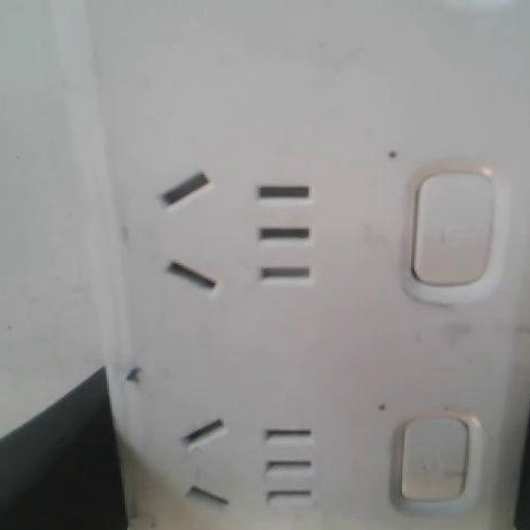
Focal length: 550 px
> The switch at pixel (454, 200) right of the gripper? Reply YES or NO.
YES.
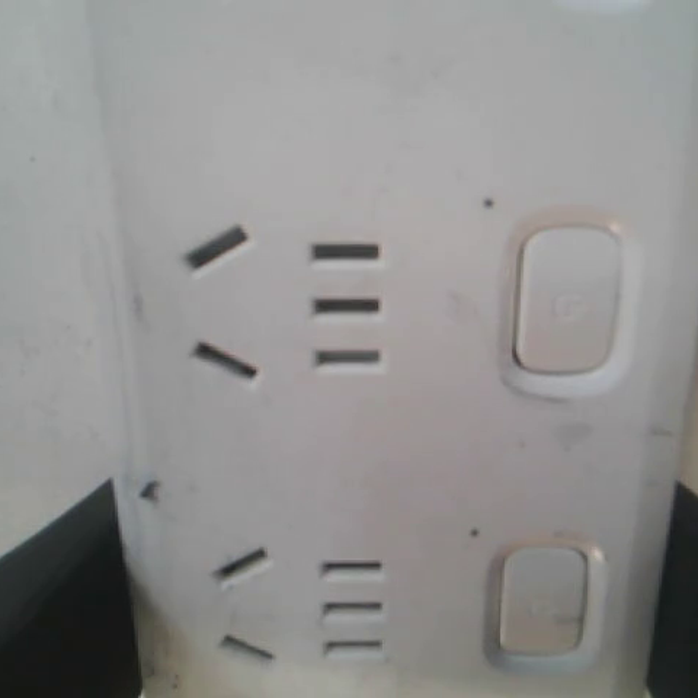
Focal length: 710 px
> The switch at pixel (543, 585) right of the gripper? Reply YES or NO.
YES.
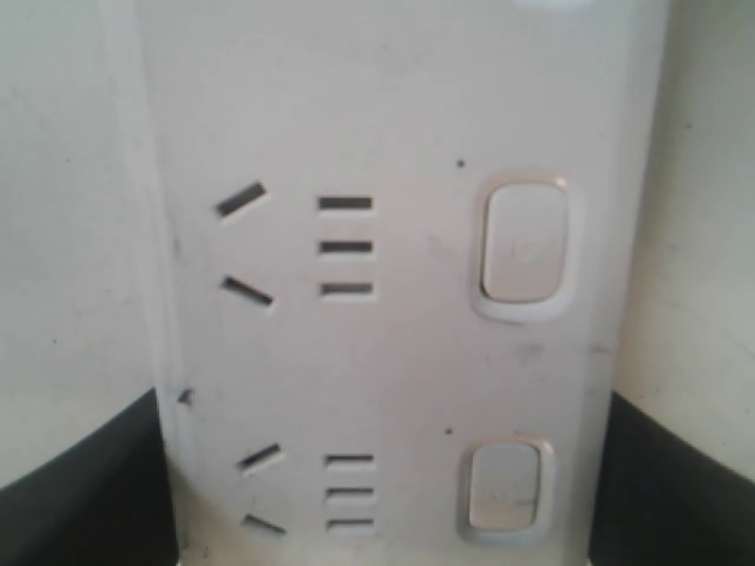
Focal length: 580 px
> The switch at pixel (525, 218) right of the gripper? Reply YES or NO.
YES.
